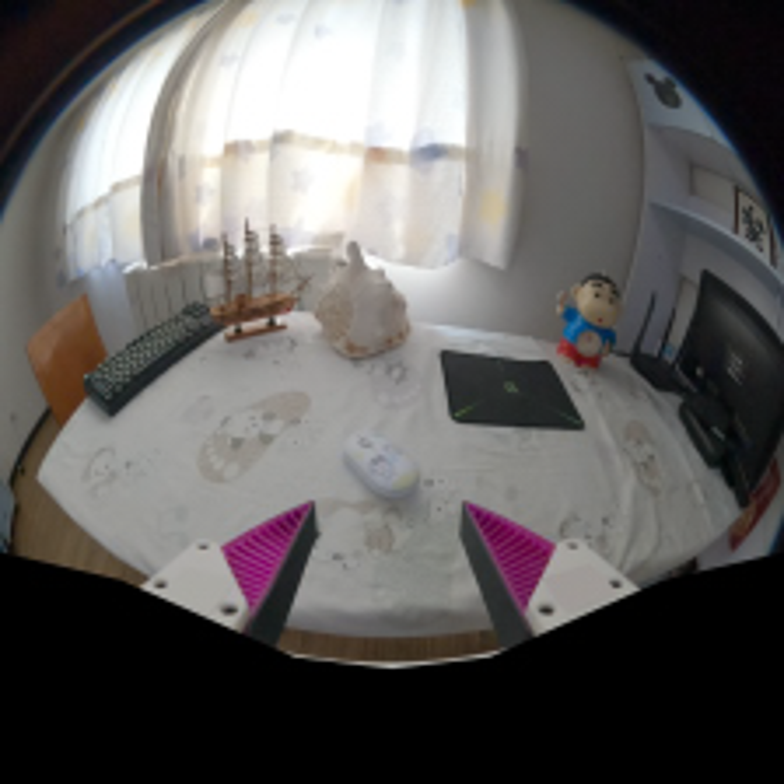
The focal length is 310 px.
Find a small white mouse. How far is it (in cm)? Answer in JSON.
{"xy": [383, 467], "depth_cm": 33.1}
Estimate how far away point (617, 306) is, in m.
0.508
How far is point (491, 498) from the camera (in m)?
0.335
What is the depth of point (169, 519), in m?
0.242
